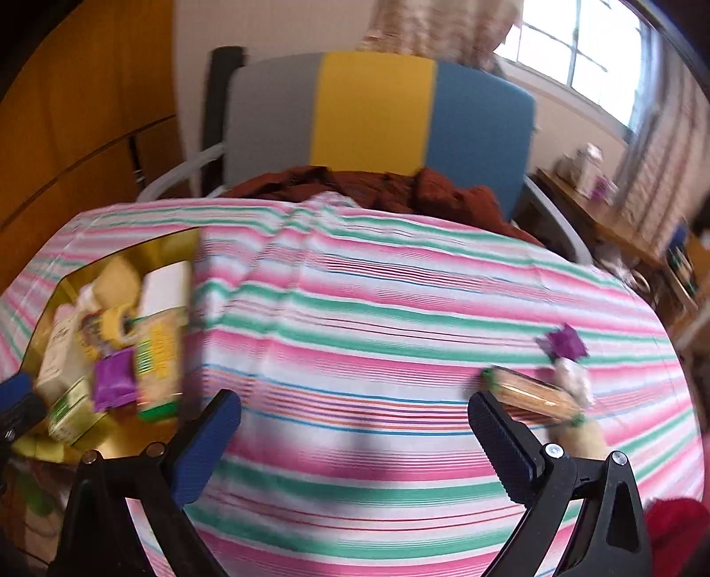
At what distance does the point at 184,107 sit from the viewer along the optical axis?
37.17 inches

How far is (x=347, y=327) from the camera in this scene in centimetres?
27.0

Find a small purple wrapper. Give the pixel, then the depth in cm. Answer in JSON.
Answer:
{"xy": [565, 345], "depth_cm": 24.8}

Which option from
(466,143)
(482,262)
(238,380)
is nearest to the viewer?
(238,380)

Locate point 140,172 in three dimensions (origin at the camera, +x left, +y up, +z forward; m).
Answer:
(1.019, 0.660, 0.880)

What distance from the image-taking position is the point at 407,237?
1.270ft

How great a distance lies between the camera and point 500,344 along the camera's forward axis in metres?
0.272

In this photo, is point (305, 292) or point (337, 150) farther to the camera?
point (337, 150)

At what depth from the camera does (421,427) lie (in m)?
0.206

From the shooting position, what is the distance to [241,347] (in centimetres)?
23.9

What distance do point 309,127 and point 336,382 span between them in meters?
0.892

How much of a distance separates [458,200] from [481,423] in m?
0.467

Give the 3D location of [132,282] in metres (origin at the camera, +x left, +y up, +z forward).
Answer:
(0.268, 0.034, 0.250)

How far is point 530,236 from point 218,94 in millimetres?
1241

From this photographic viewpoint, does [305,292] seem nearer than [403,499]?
No

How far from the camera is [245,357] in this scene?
0.762 feet

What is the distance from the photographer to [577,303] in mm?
329

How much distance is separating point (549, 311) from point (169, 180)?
3.281 feet
